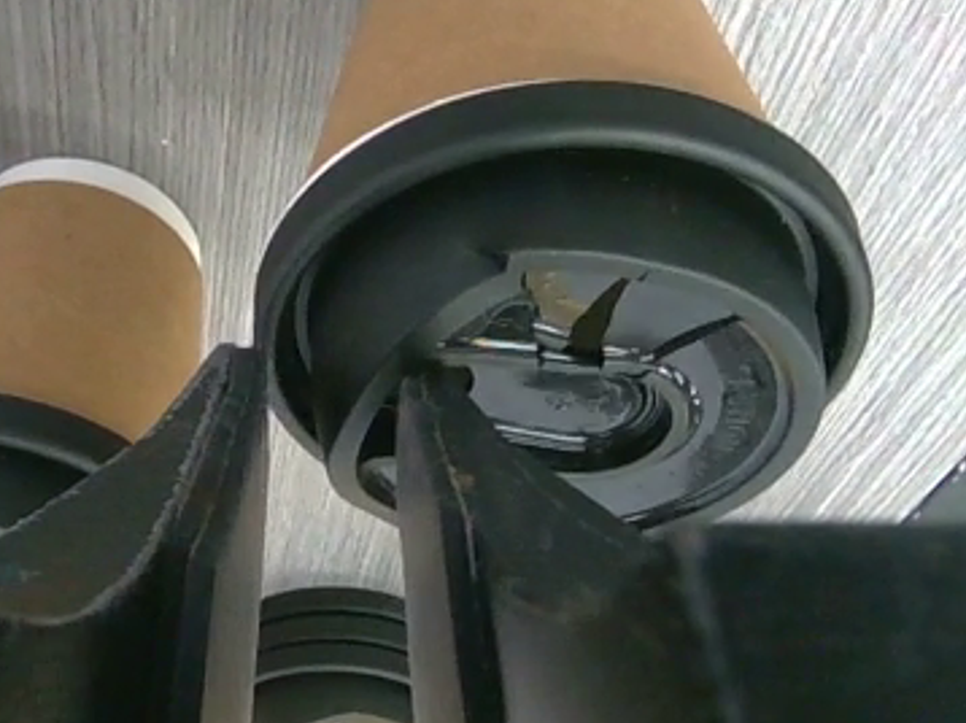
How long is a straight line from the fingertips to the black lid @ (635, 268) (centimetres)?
Approximately 4.6 cm.

